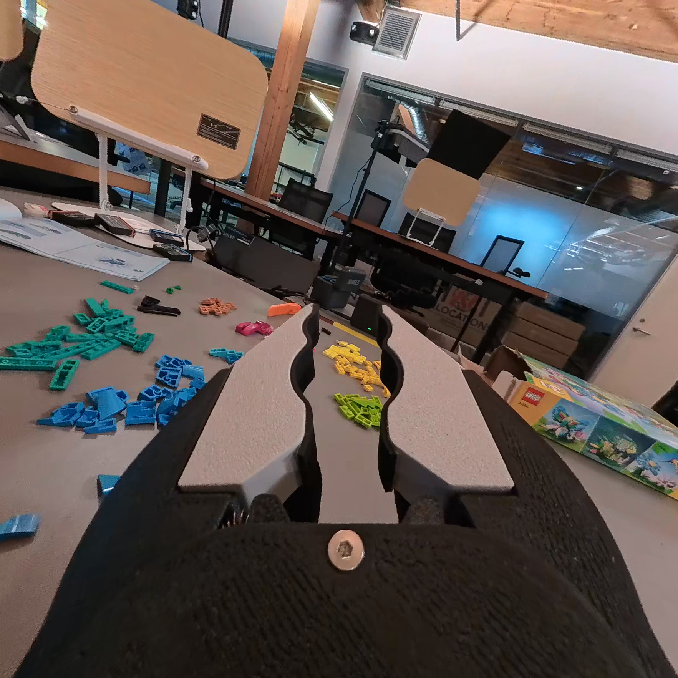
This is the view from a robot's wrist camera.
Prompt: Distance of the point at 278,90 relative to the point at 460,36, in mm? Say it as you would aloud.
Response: two thousand seventy-five millimetres

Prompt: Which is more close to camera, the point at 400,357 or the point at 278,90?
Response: the point at 400,357

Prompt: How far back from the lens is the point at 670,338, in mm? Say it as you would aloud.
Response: three thousand sixty-four millimetres

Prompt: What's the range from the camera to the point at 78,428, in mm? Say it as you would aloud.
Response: one hundred eighty-seven millimetres

